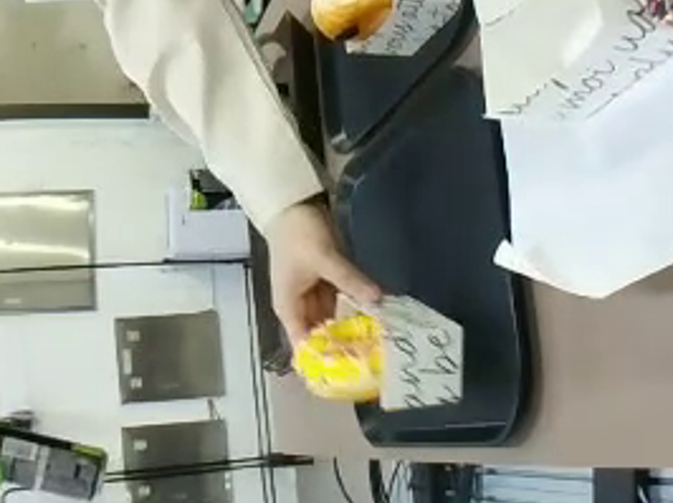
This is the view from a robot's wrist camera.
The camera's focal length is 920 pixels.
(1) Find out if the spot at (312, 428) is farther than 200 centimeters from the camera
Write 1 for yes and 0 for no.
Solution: 0
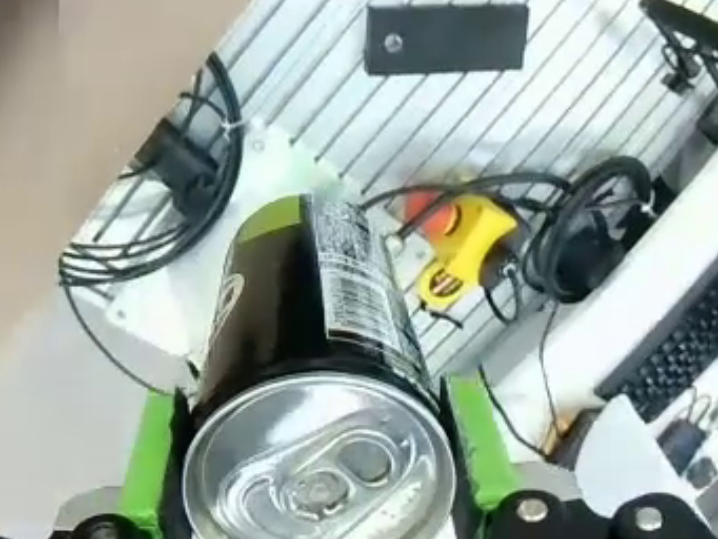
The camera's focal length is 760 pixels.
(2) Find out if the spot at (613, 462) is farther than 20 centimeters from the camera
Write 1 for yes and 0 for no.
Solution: 1
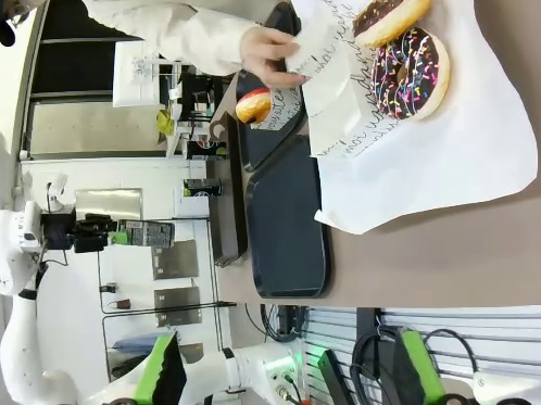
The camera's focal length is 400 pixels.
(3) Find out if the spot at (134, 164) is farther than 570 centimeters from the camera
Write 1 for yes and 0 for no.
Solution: 0
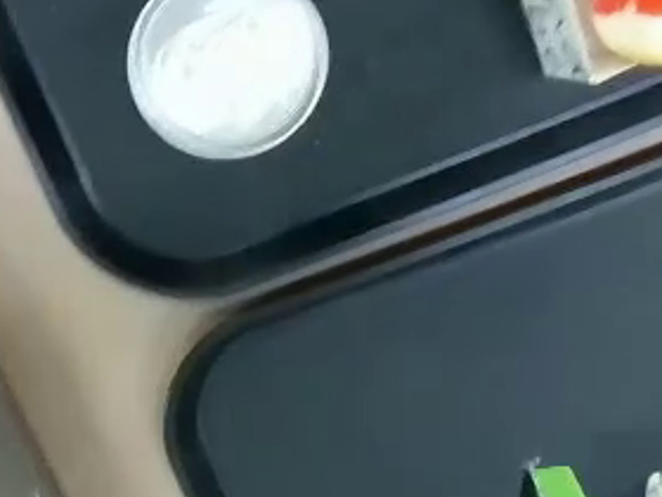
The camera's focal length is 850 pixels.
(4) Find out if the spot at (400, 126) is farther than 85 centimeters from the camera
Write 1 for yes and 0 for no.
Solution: 0
